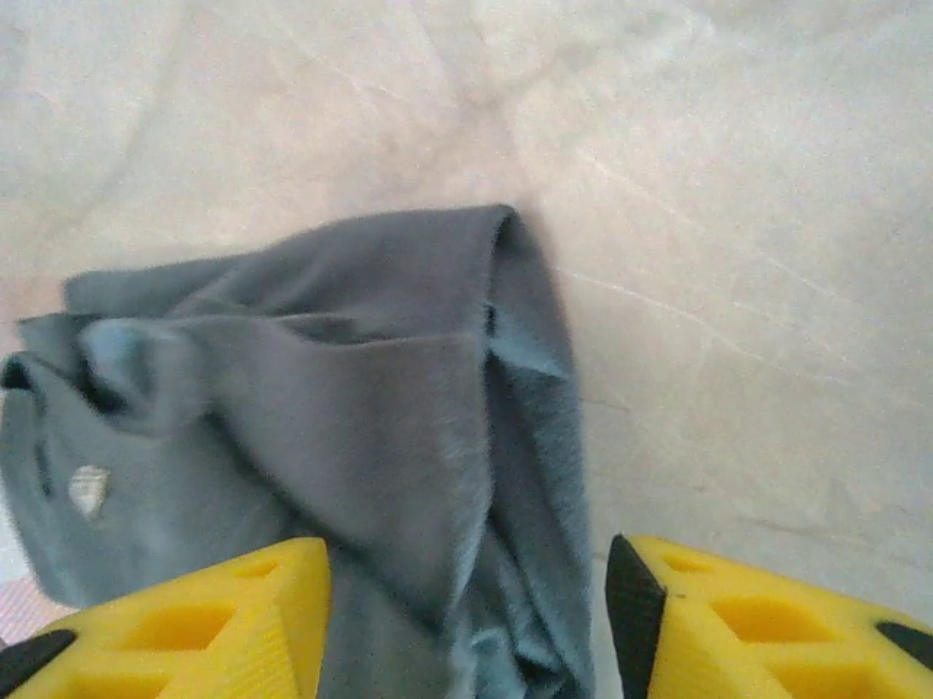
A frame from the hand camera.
Question: is the small white tag seen at <89, 481> on the gripper's right side
Yes or no?
Answer: no

Question: Quick one: depth of the small white tag seen at <89, 481>?
Answer: Looks like 19.6 centimeters.

